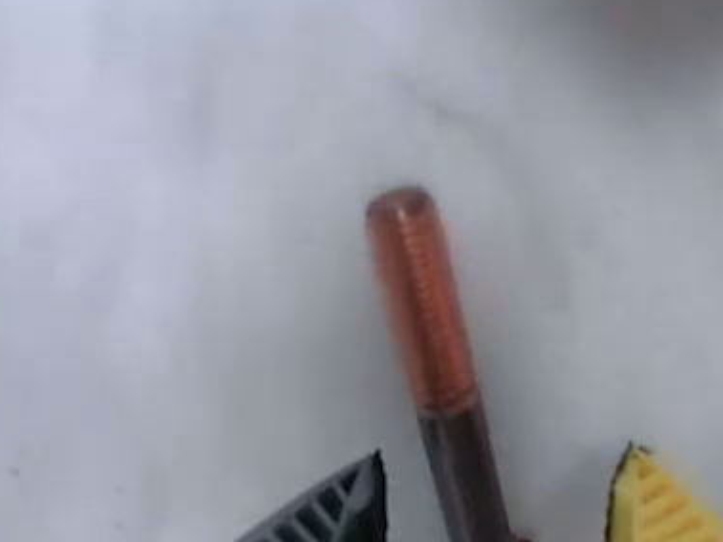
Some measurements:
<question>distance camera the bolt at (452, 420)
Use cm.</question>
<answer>The depth is 12.6 cm.</answer>
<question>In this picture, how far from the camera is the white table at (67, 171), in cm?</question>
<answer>Maybe 12.4 cm.</answer>
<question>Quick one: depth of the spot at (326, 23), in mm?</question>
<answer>113 mm.</answer>
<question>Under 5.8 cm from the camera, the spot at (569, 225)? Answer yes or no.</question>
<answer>No</answer>
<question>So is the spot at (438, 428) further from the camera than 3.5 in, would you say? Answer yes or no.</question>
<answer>Yes</answer>
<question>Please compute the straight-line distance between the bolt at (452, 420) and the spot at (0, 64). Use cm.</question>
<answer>It's about 7.6 cm.</answer>
